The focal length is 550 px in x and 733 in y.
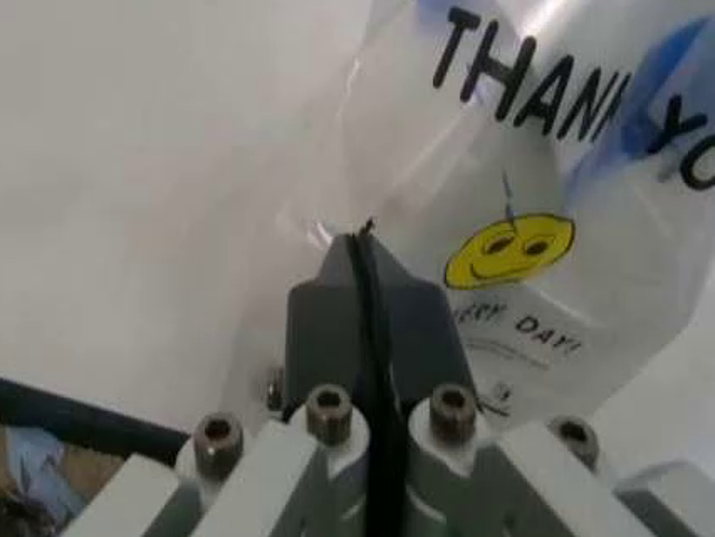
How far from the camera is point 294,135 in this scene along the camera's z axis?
1.001ft

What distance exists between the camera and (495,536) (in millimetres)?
81

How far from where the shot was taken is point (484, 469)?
82mm

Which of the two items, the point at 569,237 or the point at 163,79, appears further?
the point at 569,237

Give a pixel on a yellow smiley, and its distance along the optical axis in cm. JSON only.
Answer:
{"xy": [507, 247], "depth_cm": 33.0}

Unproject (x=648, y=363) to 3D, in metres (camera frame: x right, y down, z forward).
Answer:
(0.231, 0.057, 0.456)

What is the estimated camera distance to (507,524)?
78 millimetres

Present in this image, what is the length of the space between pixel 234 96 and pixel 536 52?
0.150 metres

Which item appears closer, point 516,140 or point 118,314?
point 516,140

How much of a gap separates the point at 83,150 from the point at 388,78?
0.175 meters

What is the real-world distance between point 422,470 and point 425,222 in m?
0.198

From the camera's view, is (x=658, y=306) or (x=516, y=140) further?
(x=658, y=306)

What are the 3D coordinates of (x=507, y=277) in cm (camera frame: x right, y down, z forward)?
(9.7, 0.4, 36.3)

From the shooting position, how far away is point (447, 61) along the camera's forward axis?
0.262 meters

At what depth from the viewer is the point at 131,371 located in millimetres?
431

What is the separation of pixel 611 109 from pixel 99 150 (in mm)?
277

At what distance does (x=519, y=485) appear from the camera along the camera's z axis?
2.93 inches

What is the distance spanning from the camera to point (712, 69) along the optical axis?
0.958 feet
